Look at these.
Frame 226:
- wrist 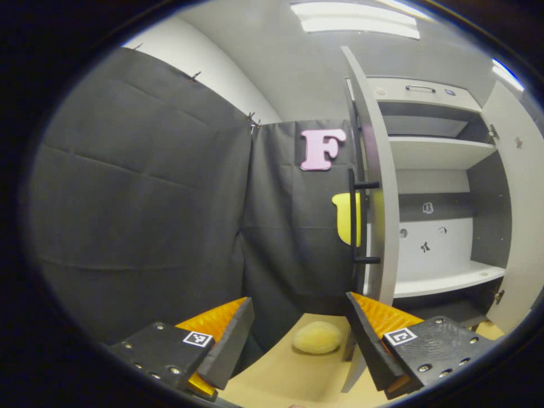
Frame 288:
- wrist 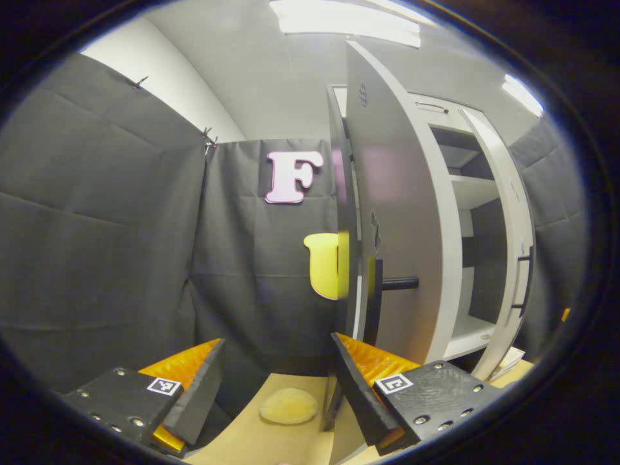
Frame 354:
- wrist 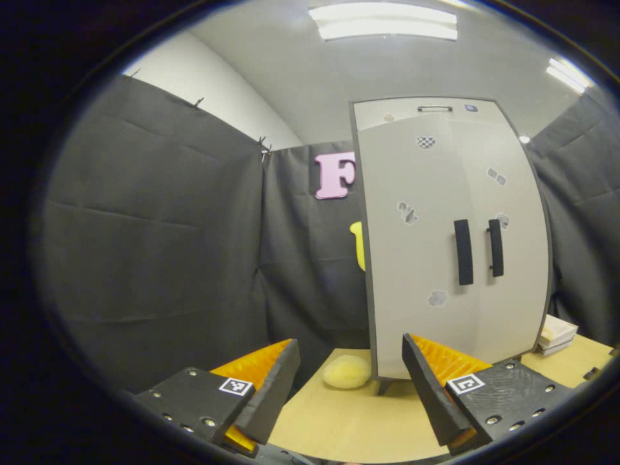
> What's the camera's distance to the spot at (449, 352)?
0.08m.
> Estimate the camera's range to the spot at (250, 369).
0.09m.
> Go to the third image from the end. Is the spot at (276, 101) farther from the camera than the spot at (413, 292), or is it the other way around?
The spot at (276, 101).
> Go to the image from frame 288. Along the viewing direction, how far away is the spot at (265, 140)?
1.06m.
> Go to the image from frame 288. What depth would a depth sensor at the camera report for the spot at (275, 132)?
2.71m.
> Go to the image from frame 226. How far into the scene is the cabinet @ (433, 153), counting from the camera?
0.39m.
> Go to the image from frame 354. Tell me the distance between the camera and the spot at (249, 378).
0.08m.
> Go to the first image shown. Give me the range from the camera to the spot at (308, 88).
2.13m.
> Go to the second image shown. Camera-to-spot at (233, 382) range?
0.72m.
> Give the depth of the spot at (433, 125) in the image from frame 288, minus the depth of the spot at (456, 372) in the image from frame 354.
0.33m.
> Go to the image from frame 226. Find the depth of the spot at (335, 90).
2.05m.
